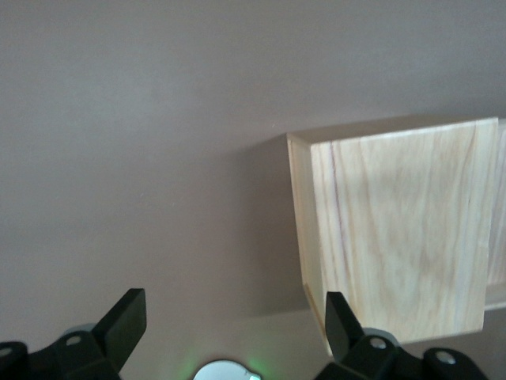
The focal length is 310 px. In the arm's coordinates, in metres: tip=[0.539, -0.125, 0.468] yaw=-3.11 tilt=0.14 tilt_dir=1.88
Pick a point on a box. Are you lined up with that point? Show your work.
Box: pixel (395, 229)
Going straight down, the gripper lands at: (240, 172)
Error right in the image ~ 0.224 m
Error up in the image ~ -0.059 m
Image right, in the arm's axes = (cos(yaw), sin(yaw)) = (cos(-3.11), sin(-3.11)) = (-1.000, -0.032)
Image up, in the arm's axes = (-sin(yaw), cos(yaw)) = (0.032, -1.000)
Move = error right * image right + error up * image up = 0.224 * (-1.000, -0.032) + (-0.059) * (0.032, -1.000) = (-0.226, 0.052) m
Target = tip + move = (0.539, -0.125) + (-0.226, 0.052) = (0.313, -0.073) m
Length of the move = sqrt((-0.226)**2 + 0.052**2) = 0.232 m
Lined up (within 0.02 m)? 0.232 >= 0.02, so no
